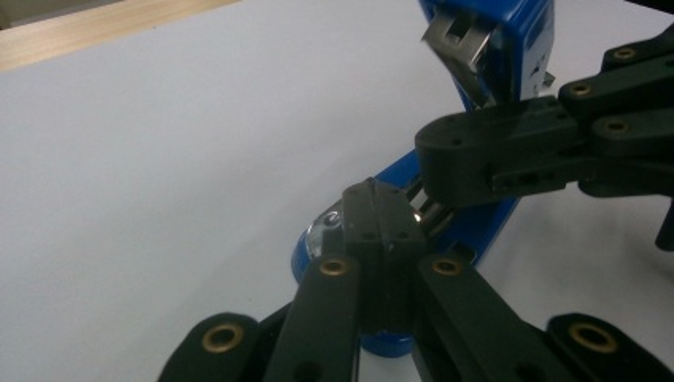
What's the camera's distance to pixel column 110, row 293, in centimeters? 12.2 centimeters, roughly.
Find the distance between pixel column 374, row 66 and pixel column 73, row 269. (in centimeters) Somewhere around 20.3 centimeters.
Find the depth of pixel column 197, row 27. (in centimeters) Its depth is about 24.8 centimeters.
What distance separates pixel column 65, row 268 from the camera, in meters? Around 0.126 meters.
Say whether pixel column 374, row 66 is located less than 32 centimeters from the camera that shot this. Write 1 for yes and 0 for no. 1
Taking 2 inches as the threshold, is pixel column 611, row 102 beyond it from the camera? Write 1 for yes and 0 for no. 1
